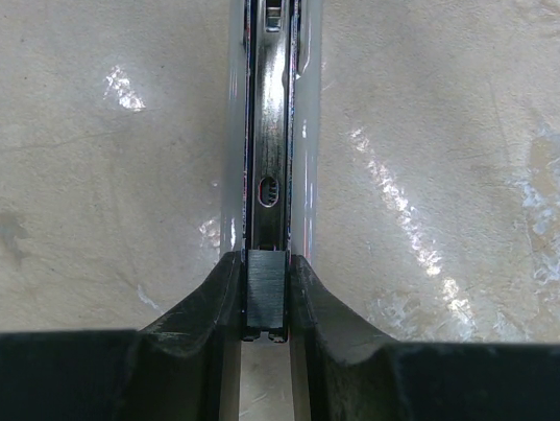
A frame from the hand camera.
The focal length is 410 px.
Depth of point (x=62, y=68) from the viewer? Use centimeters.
Around 15.9 cm.
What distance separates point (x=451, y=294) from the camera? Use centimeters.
I'd say 15.9 cm.
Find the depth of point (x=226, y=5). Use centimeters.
About 15.3 cm from the camera.
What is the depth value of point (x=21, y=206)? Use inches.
About 6.5 in from the camera.
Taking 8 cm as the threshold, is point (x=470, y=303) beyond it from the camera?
yes
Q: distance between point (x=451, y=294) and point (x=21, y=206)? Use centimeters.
Straight line: 17.6 cm.
